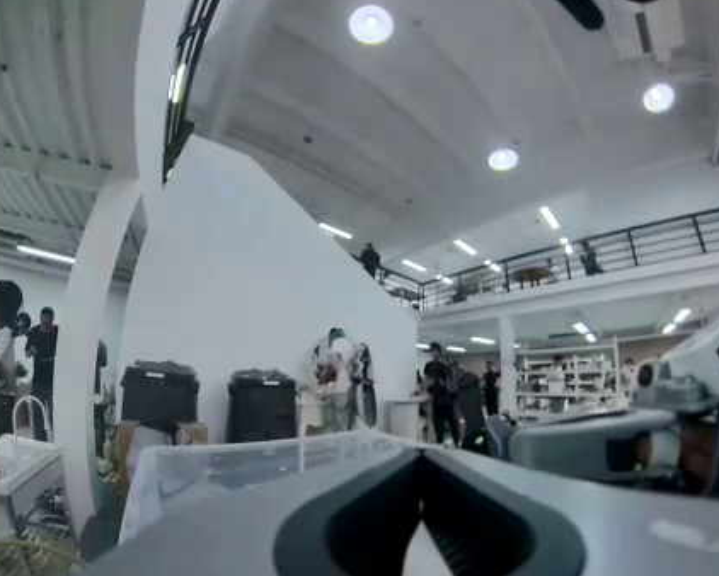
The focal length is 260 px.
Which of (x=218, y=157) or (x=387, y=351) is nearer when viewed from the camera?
(x=218, y=157)

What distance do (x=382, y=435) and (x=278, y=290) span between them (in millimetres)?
2664

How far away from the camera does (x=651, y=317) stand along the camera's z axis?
382.7cm

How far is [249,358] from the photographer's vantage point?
2699 mm

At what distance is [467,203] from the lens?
6.53 m

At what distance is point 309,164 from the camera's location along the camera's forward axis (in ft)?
20.84

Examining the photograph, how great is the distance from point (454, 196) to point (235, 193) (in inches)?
212.87

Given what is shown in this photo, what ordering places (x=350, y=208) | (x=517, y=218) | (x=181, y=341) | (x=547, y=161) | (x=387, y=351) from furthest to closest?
(x=350, y=208) → (x=517, y=218) → (x=547, y=161) → (x=387, y=351) → (x=181, y=341)

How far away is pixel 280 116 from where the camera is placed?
5.23 meters

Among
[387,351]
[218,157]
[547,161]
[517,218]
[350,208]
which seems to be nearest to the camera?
[218,157]

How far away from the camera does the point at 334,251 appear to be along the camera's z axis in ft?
12.52

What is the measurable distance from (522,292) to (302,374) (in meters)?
4.38

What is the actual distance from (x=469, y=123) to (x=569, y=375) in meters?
5.66

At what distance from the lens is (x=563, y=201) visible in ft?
16.93

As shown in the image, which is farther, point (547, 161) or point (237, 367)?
point (547, 161)

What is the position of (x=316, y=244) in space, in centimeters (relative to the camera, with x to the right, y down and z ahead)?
(-60.4, -60.3, 362.6)

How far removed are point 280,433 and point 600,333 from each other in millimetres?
7977

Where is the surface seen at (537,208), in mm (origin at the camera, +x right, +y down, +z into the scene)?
(4651, -2299, 5793)

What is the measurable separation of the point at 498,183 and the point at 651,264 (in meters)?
3.97

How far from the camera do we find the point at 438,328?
20.646ft

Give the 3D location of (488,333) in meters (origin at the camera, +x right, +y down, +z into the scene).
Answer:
(3.420, 1.172, 6.199)

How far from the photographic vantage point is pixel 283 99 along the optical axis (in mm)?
4877
